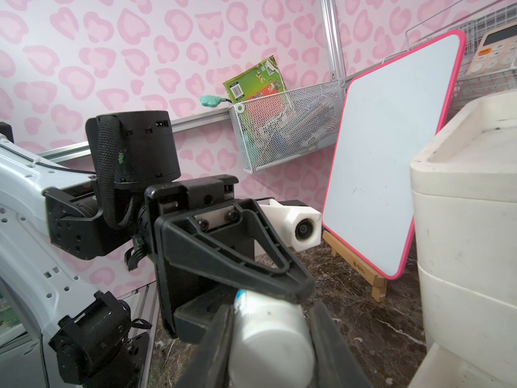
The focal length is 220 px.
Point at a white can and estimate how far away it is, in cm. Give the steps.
Pixel: (272, 354)
Edges: (232, 338), (312, 345)
Size in the image = √((312 - 232)² + (345 - 338)²) = 80 px
True size ≈ 2.8 cm
Depth = focal length × true size / size in the image = 220 × 2.8 / 80 = 7.7 cm
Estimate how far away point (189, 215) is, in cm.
12.7
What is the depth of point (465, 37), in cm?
28.2
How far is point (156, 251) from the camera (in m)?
0.130
